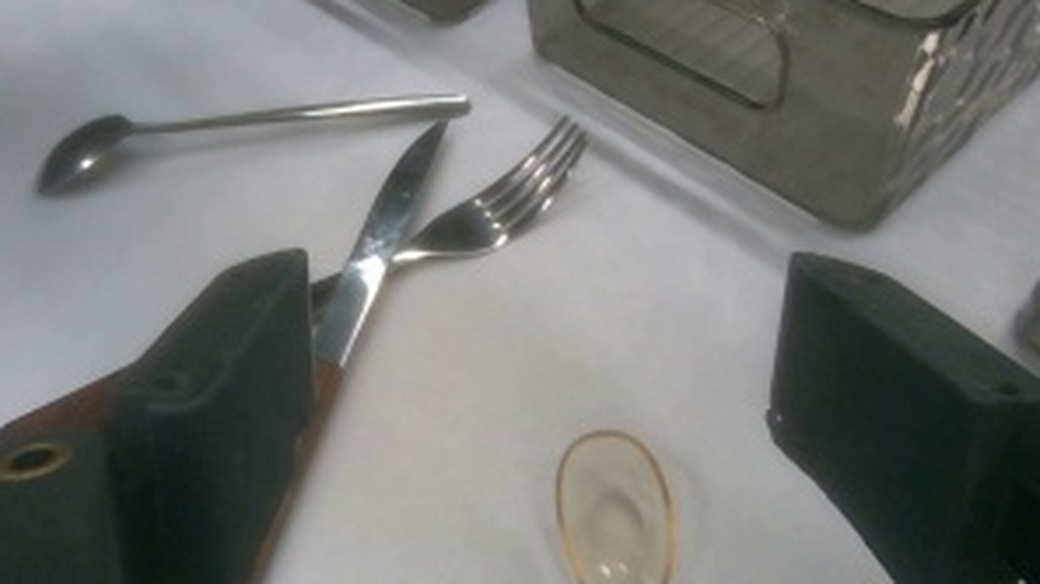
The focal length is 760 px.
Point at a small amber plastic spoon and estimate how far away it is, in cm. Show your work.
Location: (618, 519)
Edge pixels: (565, 549), (674, 549)
Apparent size = 674 - 565 = 109 px
Real size ≈ 2.6 cm
Depth = focal length * real size / apparent size = 760 * 2.6 / 109 = 18.1 cm
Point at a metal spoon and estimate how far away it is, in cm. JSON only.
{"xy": [75, 162], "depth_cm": 30.1}
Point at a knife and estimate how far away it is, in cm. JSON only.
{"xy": [376, 243], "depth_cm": 25.1}
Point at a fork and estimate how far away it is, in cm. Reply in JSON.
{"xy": [484, 222], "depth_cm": 25.4}
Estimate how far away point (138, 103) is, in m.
0.333
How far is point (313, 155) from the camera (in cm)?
29.4
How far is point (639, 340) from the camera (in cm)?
21.9
